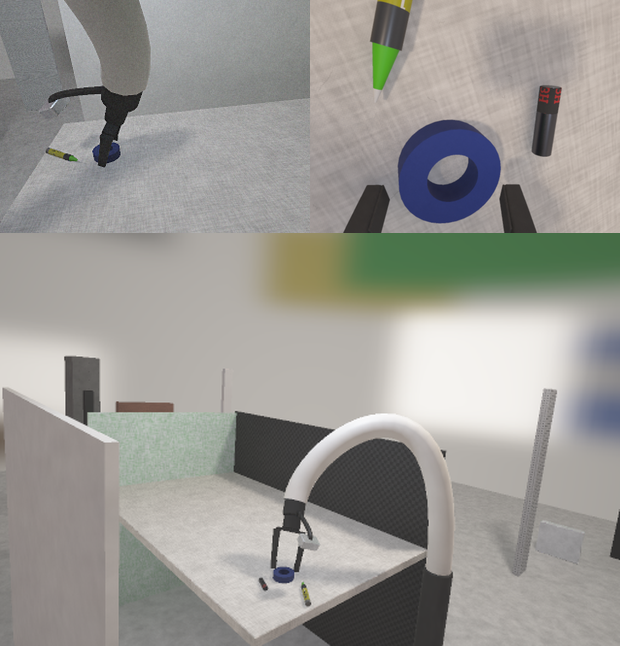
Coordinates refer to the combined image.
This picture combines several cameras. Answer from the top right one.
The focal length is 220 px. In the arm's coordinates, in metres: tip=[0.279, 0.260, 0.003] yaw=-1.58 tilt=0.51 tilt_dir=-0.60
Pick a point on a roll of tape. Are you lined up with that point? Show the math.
Roll of tape: pixel (457, 192)
Where the gripper would land: (438, 175)
Offset right in the image ≈ 0.011 m
Offset up in the image ≈ -0.008 m
Image right, in the arm's axes = (cos(yaw), sin(yaw)) = (cos(-1.58), sin(-1.58)) = (-0.009, -1.000)
Image up, in the arm's axes = (-sin(yaw), cos(yaw)) = (1.000, -0.009)
Move = offset right · image right + offset up · image up = 0.011 · (-0.009, -1.000) + (-0.008) · (1.000, -0.009) = (-0.008, -0.011) m
New position = tip + move = (0.279, 0.260) + (-0.008, -0.011) = (0.271, 0.249) m
Distance to move = √((-0.008)² + (-0.011)²) = 0.014 m
Lined up (within 0.02 m)? 0.014 < 0.02, so yes
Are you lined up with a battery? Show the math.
Battery: pixel (546, 120)
Where the gripper would land: (438, 175)
Offset right in the image ≈ 0.075 m
Offset up in the image ≈ 0.037 m
Image right, in the arm's axes = (cos(yaw), sin(yaw)) = (cos(-1.58), sin(-1.58)) = (-0.009, -1.000)
Image up, in the arm's axes = (-sin(yaw), cos(yaw)) = (1.000, -0.009)
Move = offset right · image right + offset up · image up = 0.075 · (-0.009, -1.000) + 0.037 · (1.000, -0.009) = (0.036, -0.075) m
New position = tip + move = (0.279, 0.260) + (0.036, -0.075) = (0.315, 0.185) m
Distance to move = √(0.036² + (-0.075)²) = 0.083 m
Lined up (within 0.02 m)? 0.083 ≥ 0.02, so no
